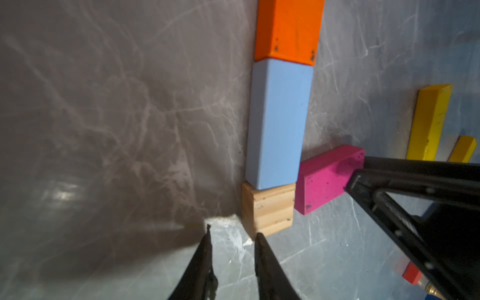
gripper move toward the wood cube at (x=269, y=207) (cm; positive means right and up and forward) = (2.0, 1.6, 0.9)
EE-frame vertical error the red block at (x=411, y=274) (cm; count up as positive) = -23.9
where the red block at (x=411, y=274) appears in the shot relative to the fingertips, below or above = below
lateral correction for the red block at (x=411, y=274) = right
